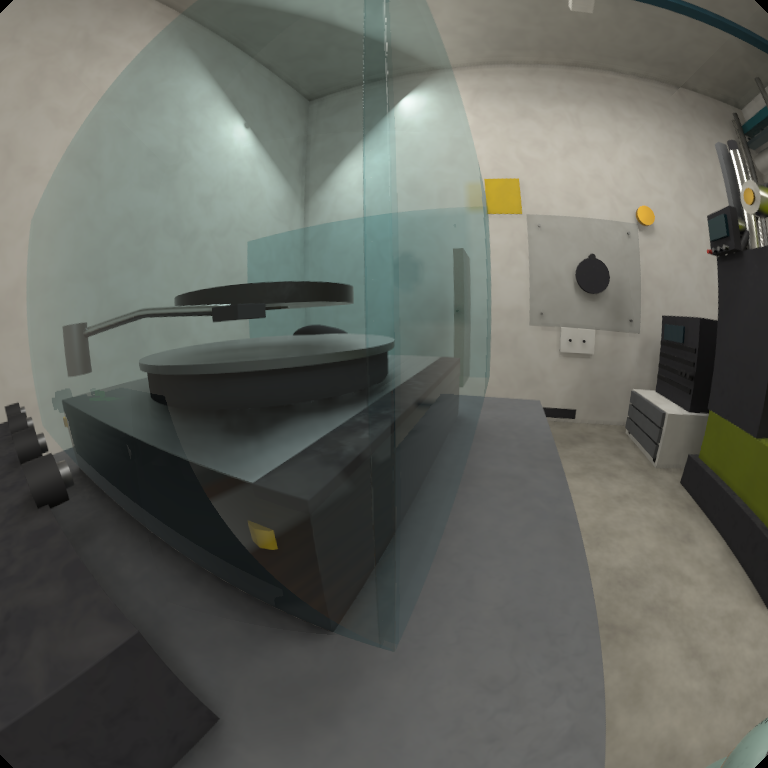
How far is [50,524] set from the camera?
22.4cm

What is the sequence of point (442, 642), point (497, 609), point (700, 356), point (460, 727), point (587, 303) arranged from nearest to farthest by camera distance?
point (460, 727), point (442, 642), point (497, 609), point (700, 356), point (587, 303)

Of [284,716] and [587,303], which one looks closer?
[284,716]

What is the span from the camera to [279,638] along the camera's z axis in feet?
1.10

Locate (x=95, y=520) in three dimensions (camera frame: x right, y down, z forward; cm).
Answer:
(-69.6, 32.9, 50.4)

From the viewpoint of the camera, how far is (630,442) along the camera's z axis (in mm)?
2859

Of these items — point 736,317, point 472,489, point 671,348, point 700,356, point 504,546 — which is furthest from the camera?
point 671,348

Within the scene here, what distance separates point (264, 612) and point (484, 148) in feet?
15.43

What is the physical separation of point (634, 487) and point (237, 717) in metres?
2.94

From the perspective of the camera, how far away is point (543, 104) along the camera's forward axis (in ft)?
9.10

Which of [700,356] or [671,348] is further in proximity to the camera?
[671,348]

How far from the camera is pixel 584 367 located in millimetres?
3451

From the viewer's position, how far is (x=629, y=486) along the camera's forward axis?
2.05 m

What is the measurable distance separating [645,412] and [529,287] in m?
1.99

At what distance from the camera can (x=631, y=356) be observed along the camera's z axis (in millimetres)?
3180

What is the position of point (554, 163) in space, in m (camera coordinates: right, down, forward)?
(2.150, -2.780, 2.990)

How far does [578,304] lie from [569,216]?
3.633ft

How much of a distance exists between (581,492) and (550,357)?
1.96 metres

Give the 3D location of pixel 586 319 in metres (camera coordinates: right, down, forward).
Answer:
(2.454, -0.782, 3.318)

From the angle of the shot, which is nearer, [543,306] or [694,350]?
[694,350]

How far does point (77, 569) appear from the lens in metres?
0.18

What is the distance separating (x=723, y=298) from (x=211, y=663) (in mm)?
3255

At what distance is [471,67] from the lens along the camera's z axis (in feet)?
9.59
